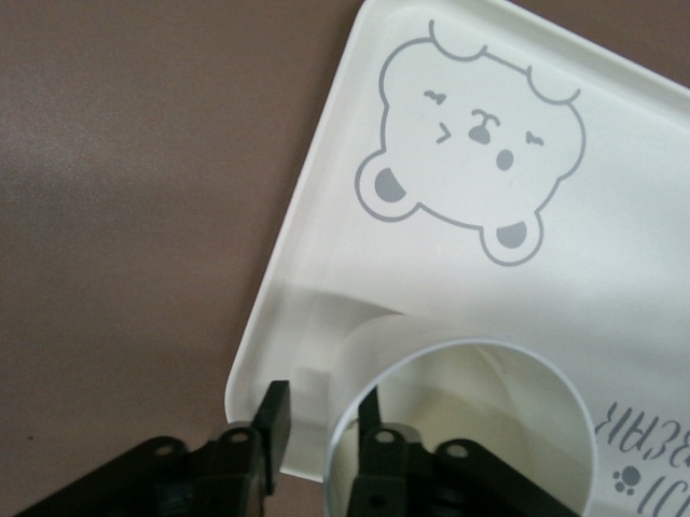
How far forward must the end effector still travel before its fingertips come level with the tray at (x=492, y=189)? 3.7 centimetres
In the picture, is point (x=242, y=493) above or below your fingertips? Below
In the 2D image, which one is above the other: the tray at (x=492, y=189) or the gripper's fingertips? The tray at (x=492, y=189)
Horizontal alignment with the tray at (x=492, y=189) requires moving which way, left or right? Right
